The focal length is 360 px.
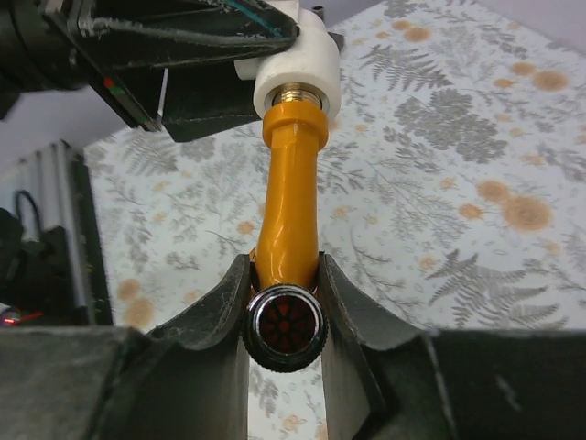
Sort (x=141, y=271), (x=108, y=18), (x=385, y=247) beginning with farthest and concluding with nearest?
(x=141, y=271)
(x=385, y=247)
(x=108, y=18)

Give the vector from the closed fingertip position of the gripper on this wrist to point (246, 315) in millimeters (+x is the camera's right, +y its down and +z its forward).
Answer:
(-11, 9, -48)

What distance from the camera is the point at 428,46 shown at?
566mm

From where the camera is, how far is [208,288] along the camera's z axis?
0.420 m

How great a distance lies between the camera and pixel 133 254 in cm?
47.0

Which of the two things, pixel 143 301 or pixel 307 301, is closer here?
pixel 307 301

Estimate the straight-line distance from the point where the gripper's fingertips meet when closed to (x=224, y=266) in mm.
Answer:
294

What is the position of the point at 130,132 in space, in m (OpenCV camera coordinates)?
(-0.277, -0.153, 0.614)

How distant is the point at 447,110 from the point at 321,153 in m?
0.180

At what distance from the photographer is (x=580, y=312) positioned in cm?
32.3

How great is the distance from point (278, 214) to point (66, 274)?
454 millimetres

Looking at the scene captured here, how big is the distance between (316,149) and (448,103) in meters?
0.430

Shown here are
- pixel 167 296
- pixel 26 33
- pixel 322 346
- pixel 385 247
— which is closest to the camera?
pixel 322 346

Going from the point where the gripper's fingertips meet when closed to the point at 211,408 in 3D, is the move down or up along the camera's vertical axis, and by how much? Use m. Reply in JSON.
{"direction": "down", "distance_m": 0.016}

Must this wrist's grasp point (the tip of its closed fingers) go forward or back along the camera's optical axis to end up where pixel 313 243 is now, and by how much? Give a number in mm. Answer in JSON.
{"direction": "back", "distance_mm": 24}

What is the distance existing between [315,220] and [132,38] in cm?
10.0

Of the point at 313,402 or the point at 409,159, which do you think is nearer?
the point at 313,402

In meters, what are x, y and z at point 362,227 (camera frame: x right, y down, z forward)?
(0.082, 0.008, 0.418)

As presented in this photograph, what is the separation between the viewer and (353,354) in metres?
0.067

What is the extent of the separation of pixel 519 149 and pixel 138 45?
44.1cm

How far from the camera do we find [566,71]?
475mm

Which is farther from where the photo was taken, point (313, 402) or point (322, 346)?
point (313, 402)

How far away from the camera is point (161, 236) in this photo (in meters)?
0.477

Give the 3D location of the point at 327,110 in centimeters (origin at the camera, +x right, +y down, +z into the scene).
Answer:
(1.5, -4.7, 15.2)

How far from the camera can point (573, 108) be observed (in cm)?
44.2

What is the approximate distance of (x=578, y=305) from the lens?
1.069ft

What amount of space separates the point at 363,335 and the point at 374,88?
1.743 ft
